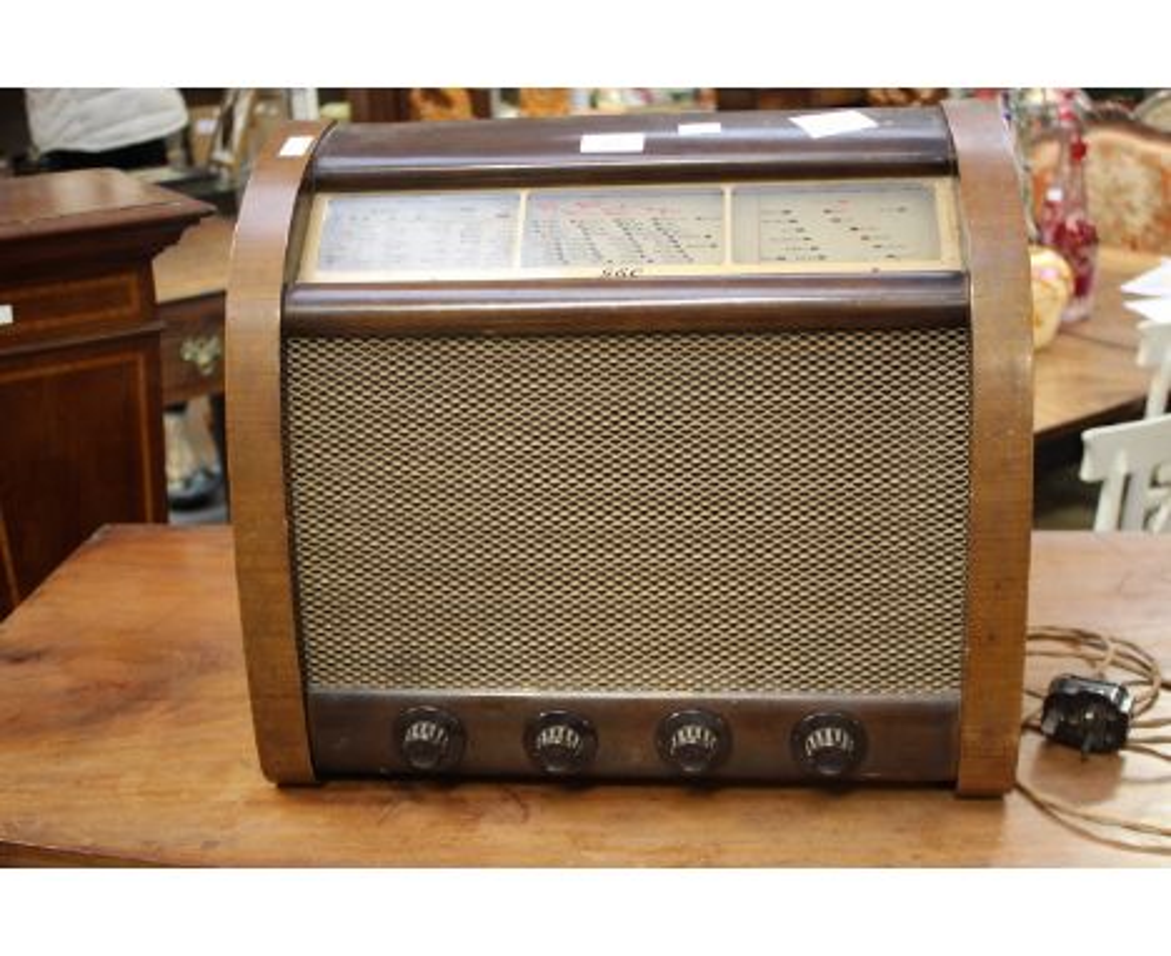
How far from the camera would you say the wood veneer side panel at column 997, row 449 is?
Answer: 1.38 m
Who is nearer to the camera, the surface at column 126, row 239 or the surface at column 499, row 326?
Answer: The surface at column 499, row 326
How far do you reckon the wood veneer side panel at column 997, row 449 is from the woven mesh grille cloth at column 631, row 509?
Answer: 0.22 m
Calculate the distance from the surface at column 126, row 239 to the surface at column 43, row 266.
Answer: 0.08 m
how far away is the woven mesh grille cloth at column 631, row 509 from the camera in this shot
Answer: 1.44 m
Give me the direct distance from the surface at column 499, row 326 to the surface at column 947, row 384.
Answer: 0.27 m
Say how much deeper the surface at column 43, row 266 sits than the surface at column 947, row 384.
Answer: 0.70 m
